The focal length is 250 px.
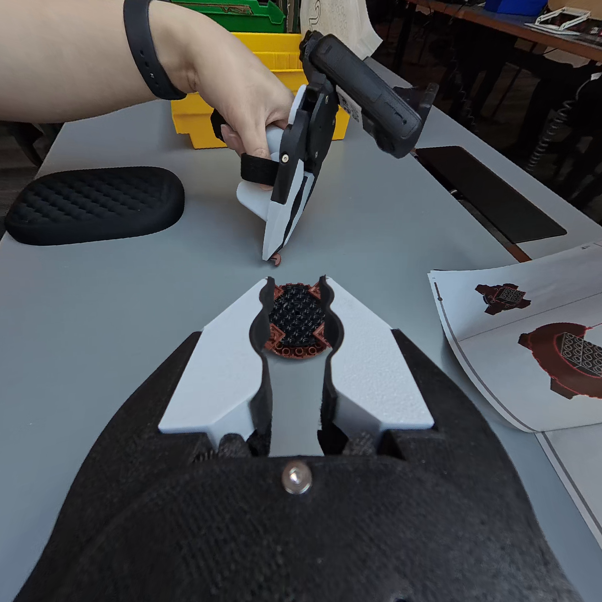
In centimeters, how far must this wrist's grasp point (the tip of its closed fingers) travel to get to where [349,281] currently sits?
13.5

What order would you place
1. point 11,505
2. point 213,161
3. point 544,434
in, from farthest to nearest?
point 213,161 > point 544,434 > point 11,505

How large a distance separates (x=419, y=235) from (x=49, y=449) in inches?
15.99

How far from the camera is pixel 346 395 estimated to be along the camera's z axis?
0.231 ft

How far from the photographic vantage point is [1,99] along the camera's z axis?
0.720 feet

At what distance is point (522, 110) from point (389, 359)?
13.284 feet

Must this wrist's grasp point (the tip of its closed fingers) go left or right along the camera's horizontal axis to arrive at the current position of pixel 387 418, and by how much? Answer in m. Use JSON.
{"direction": "right", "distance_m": 0.024}

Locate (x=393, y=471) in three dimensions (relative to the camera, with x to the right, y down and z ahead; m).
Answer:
(0.019, 0.034, 0.051)

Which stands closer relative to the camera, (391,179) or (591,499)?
(591,499)

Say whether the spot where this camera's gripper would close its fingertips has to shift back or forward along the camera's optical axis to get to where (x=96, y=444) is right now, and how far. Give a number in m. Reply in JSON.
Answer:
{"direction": "back", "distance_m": 0.093}

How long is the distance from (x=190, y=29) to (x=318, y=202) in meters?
0.207

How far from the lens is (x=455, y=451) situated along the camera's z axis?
0.190 feet

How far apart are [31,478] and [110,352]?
0.292 ft

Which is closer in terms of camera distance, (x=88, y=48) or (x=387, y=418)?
(x=387, y=418)

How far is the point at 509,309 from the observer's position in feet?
0.754

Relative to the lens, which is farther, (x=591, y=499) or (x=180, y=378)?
(x=591, y=499)

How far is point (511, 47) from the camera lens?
1.451m

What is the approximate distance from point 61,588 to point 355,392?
0.064 m

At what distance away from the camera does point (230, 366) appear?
0.261ft

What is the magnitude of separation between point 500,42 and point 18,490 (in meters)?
2.679

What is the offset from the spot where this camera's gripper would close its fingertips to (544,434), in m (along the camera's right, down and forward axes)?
(0.189, 0.116, 0.041)

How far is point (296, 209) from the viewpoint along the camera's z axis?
270mm

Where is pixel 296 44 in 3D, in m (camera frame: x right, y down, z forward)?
(-0.009, -0.494, 0.486)

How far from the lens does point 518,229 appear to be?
13.66 inches

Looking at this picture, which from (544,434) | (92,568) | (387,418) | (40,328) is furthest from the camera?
(40,328)

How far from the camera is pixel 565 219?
0.366m

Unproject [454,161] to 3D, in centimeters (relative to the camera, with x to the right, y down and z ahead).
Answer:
(27.1, -24.6, 44.5)
